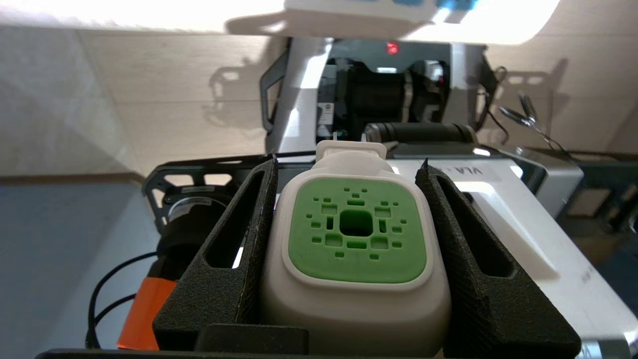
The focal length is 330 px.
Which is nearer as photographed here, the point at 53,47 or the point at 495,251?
the point at 495,251

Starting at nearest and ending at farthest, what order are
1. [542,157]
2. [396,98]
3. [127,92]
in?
1. [542,157]
2. [396,98]
3. [127,92]

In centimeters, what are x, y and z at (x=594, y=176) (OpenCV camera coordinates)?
(36.8, -1.1, 43.2)

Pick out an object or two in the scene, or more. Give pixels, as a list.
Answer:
- power strip (349, 12)

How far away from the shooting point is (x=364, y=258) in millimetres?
73

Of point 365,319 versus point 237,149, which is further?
point 237,149

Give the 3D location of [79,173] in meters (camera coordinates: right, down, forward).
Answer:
(-0.907, -0.042, 1.213)

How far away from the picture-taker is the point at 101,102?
1.029m

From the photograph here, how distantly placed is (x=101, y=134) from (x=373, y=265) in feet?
4.261

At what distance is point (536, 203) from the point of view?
36.9 centimetres

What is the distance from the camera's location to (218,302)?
63 millimetres

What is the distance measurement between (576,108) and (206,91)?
1.239m

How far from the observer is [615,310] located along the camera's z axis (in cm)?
26.6

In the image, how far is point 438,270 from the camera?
7.4 centimetres

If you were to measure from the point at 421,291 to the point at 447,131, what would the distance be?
0.486 meters

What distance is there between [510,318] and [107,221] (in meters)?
1.240

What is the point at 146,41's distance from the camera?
91.9 centimetres

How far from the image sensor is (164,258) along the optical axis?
35.8 centimetres
